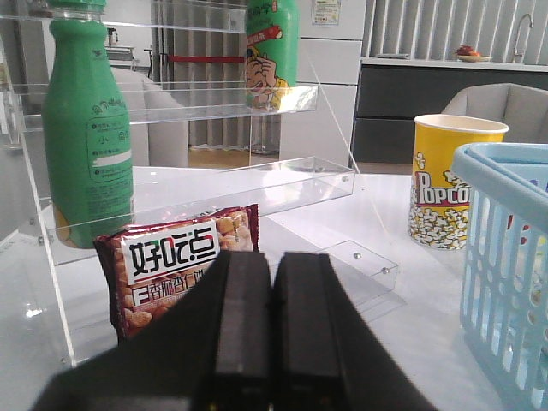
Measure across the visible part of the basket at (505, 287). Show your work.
Real size ≈ 22.2 cm
Edges: (499, 143), (499, 392)
Size in the image = 392 - 143 = 249 px
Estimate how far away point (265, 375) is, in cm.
7.0
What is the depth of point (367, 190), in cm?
83.8
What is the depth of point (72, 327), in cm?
41.4
